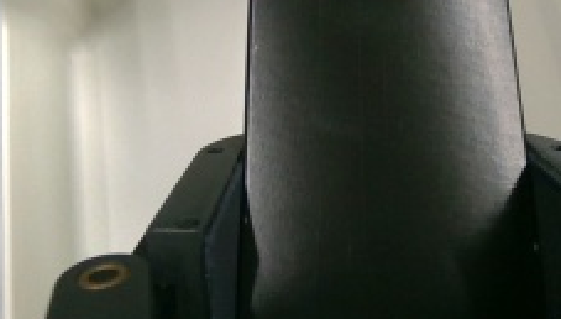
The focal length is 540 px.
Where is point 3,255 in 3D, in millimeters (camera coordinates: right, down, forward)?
(-94, 33, 195)

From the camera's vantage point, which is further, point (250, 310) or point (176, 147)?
point (176, 147)

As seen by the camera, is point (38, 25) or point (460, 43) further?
point (38, 25)

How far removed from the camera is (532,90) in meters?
0.21

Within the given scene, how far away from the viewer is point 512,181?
0.09m

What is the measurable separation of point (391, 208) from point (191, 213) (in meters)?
0.03

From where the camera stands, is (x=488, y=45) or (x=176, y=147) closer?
(x=488, y=45)

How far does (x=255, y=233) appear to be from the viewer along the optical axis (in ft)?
0.28

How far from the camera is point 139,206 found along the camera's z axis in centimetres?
23.3

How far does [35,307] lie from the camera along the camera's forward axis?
0.666ft

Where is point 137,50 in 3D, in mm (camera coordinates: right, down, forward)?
(-63, -49, 246)

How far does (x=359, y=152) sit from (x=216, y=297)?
0.03 meters

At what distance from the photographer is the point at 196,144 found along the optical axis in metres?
0.24

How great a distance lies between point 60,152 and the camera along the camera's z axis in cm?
23.0

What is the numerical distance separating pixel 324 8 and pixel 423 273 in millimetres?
48

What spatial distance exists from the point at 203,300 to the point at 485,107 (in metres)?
0.05

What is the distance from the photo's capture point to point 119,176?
234 mm

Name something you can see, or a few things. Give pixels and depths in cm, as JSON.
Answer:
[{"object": "tray", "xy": [48, 100], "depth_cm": 22.6}, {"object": "box", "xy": [384, 87], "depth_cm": 9.0}]
